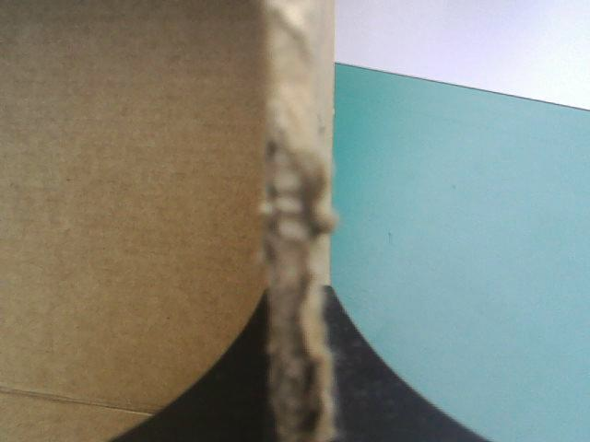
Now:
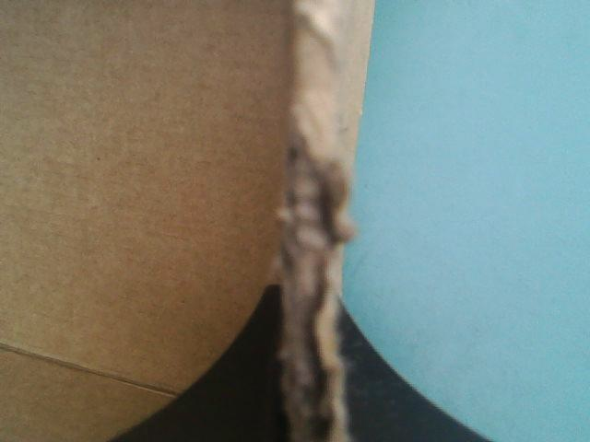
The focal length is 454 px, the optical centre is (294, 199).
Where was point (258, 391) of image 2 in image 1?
on the gripper
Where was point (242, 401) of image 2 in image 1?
on the gripper
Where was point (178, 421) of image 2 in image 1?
on the gripper
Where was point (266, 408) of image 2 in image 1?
on the gripper
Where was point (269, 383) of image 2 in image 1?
on the gripper
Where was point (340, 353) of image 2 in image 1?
on the gripper
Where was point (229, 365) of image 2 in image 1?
on the gripper
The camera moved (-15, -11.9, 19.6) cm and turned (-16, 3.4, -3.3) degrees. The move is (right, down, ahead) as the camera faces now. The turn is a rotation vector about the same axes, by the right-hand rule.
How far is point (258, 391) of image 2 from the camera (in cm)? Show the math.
Match in image 1: it moves with the camera, so can't triangulate
Depth by eye: about 7.2 cm
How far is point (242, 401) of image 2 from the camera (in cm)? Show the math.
Match in image 1: it moves with the camera, so can't triangulate
Depth by eye: about 6.9 cm
